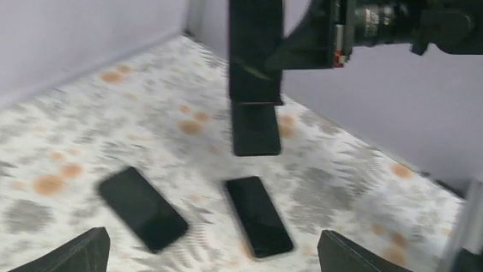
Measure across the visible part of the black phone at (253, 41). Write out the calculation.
Physical span ≈ 6.4 cm
Opposite edges: (229, 41), (280, 42)
Apparent span = √((280 - 229)² + (42 - 41)²) = 51 px
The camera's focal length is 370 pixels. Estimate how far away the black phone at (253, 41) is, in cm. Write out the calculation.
Distance from the camera = focal length · physical span / apparent span = 370 · 6.4 / 51 = 46.4 cm
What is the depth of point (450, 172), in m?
0.76
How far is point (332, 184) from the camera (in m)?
0.65
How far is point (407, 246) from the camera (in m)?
0.59
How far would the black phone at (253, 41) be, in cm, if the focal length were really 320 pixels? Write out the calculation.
Distance from the camera = focal length · physical span / apparent span = 320 · 6.4 / 51 = 40.2 cm
